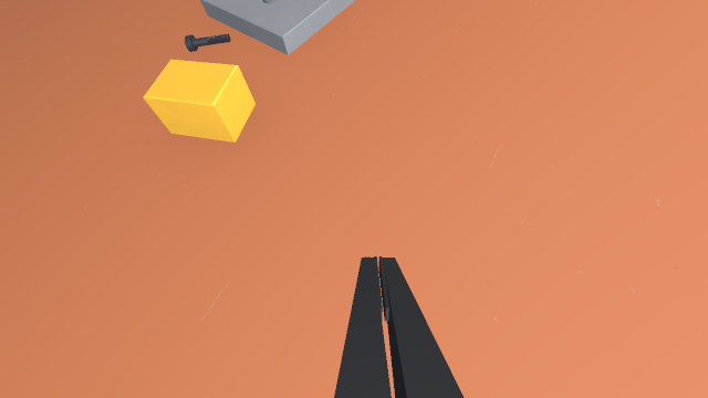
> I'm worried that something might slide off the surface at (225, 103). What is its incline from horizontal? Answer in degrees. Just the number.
90
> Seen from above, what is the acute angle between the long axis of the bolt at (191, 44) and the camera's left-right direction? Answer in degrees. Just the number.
4
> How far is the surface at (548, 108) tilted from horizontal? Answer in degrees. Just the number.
0
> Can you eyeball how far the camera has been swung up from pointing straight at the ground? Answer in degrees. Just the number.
32
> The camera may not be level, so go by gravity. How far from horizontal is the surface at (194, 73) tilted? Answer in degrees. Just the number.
0
